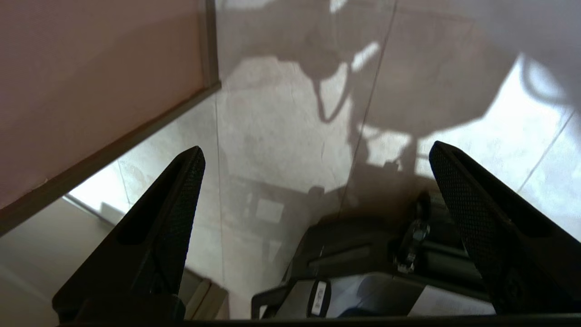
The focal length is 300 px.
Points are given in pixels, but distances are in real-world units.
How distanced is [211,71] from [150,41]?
17.8 cm

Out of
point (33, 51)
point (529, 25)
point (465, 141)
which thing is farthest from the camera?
point (465, 141)

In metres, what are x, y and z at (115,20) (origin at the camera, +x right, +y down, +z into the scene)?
(-0.200, -0.166, 0.335)

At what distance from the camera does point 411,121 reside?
1.758ft

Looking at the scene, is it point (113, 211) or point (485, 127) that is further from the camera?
point (113, 211)

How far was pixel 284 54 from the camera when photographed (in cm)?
53.9

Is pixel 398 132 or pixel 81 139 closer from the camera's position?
pixel 81 139

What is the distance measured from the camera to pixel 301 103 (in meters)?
0.577

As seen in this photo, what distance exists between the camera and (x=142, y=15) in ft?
1.223

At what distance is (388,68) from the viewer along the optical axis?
501 mm

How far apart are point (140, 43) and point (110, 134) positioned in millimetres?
123

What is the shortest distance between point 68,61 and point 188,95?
23.9 centimetres

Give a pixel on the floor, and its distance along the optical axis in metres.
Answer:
(281, 131), 0.622 metres

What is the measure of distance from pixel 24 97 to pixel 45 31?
62 millimetres

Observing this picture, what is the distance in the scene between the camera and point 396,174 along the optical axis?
0.597 meters

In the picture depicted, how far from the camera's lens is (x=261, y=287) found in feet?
3.009

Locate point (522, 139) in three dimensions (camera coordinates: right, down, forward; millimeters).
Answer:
(394, -45, 498)

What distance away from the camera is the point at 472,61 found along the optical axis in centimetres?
46.1
